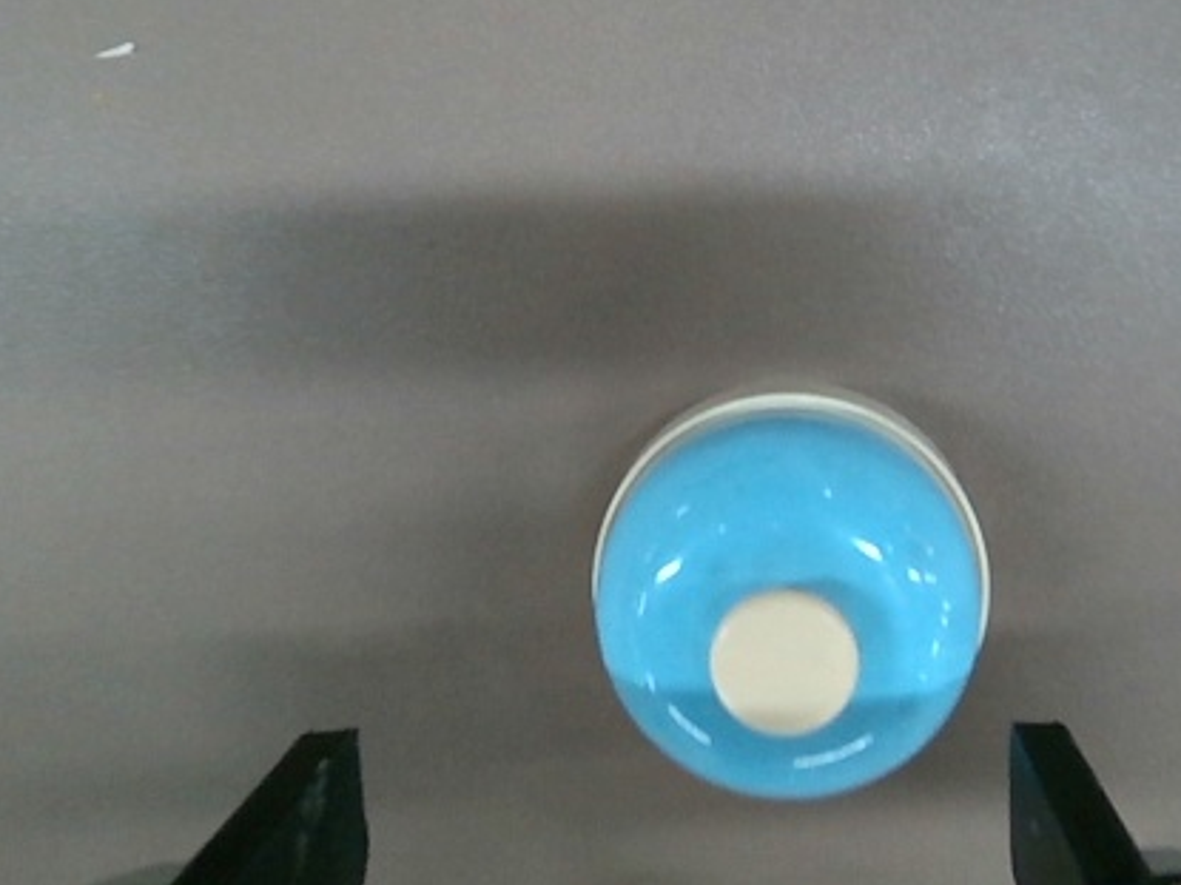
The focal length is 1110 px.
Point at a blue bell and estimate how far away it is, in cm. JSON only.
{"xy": [789, 599], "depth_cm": 14.6}
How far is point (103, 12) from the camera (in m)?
0.182
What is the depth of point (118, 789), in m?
0.195
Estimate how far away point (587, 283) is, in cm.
18.3
